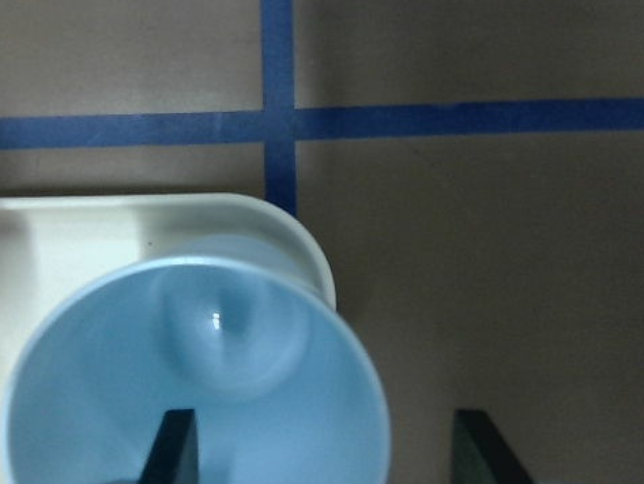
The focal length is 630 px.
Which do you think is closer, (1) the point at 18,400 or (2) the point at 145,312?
(1) the point at 18,400

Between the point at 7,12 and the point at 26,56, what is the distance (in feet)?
0.05

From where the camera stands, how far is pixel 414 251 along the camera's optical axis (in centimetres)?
20.8

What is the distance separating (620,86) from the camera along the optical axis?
7.97 inches

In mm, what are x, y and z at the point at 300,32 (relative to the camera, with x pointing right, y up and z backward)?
(-7, 65, -192)

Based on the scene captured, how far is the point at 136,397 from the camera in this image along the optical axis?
17.8cm

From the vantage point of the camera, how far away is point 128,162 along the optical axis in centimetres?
19.6

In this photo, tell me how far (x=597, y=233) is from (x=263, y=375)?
11.8 centimetres

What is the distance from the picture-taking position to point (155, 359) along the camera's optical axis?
0.20 metres

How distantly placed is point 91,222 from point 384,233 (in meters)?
0.09

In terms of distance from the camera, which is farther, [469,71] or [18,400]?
[469,71]

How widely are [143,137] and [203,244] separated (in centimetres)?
3.9

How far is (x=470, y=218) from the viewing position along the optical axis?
0.21 meters

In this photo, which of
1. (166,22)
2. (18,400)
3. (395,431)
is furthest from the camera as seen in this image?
(395,431)

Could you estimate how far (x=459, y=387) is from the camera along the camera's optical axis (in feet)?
0.72

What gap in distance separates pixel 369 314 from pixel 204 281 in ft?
0.18

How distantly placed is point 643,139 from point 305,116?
108 mm

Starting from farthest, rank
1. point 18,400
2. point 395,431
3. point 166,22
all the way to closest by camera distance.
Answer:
point 395,431
point 166,22
point 18,400

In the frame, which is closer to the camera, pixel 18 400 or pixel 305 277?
pixel 18 400

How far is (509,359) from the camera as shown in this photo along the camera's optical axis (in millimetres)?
218

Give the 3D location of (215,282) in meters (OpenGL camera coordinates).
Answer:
(-0.034, -0.013, -0.200)

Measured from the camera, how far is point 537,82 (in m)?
0.20

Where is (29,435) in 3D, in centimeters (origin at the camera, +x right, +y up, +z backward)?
(-6.2, -4.1, -13.1)
